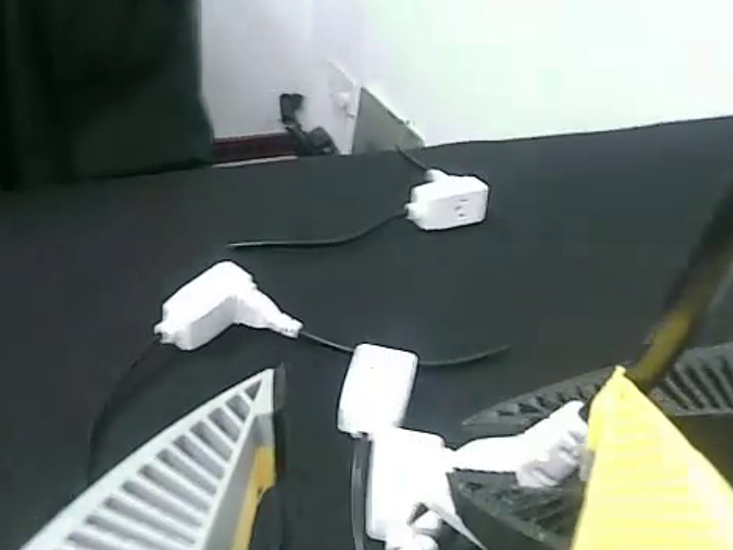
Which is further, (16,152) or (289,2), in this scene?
(289,2)

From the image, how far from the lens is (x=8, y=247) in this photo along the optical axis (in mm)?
420

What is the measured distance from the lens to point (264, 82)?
69.38 inches

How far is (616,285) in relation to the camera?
1.559ft

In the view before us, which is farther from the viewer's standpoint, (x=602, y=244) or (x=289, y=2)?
(x=289, y=2)

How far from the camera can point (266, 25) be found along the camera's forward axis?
1.68 meters

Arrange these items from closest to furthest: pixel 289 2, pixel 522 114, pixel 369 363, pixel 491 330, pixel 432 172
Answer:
pixel 369 363, pixel 491 330, pixel 432 172, pixel 522 114, pixel 289 2

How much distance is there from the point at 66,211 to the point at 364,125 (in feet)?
3.92

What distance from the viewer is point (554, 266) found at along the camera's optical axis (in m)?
0.48

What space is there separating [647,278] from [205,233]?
0.961ft

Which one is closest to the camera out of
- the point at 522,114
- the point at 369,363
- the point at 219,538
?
the point at 219,538

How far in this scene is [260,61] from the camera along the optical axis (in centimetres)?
173.1

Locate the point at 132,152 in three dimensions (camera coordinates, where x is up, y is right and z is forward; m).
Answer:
(0.092, -0.176, 0.523)

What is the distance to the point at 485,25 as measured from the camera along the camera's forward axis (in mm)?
1158

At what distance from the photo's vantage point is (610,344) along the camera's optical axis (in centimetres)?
42.9

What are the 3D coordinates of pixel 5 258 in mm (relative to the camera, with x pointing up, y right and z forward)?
(10, -215, 412)

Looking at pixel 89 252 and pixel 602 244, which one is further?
pixel 602 244

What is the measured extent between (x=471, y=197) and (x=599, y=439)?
15.27 inches

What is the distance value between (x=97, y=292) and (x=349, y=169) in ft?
0.72

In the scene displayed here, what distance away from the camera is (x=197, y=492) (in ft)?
0.32

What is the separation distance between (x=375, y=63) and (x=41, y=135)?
1.08 meters

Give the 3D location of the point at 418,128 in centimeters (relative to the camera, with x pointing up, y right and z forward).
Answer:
(28.6, 10.1, 139.5)

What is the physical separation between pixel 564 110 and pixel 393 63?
49.1 centimetres
